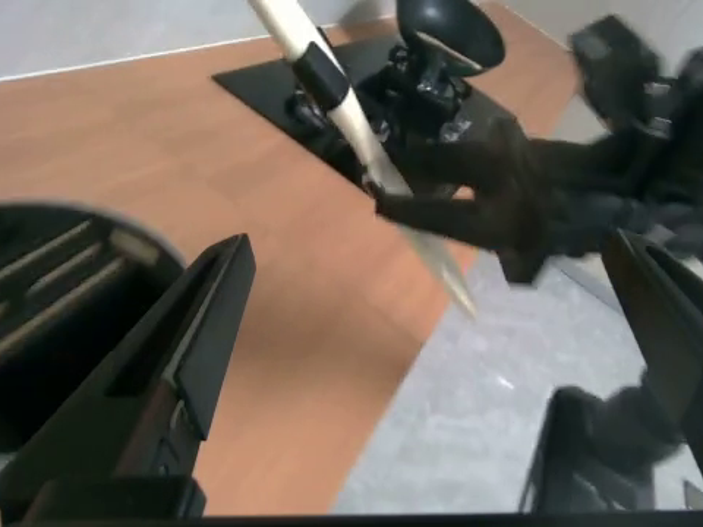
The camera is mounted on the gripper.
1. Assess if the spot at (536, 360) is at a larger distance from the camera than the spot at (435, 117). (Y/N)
Y.
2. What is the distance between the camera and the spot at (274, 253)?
Approx. 572 mm.
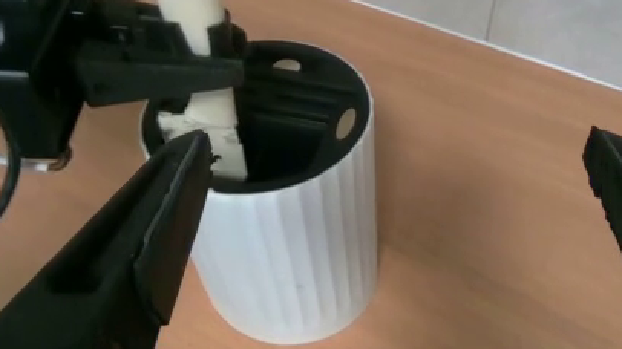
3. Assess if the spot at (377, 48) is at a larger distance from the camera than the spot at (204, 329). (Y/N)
Y.
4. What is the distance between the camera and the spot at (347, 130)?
Approx. 301 mm.
